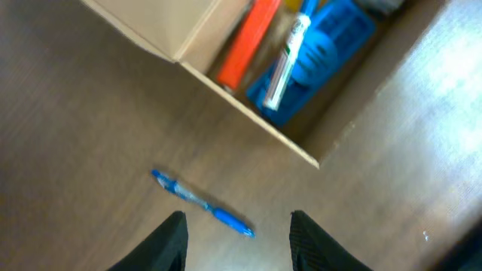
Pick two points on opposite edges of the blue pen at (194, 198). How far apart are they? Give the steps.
Physical span ≈ 14.1 cm
Opposite edges: (152, 174), (254, 233)
Span in the image = √((254 - 152)² + (233 - 174)²) = 118 px
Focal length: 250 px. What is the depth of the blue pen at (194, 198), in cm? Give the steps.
Depth = focal length × physical span / span in the image = 250 × 14.1 / 118 = 29.9 cm
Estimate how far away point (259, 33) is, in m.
0.24
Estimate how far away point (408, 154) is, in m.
0.29
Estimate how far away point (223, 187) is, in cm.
29.5
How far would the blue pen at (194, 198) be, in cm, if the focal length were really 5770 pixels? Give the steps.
Depth = focal length × physical span / span in the image = 5770 × 14.1 / 118 = 689.5 cm
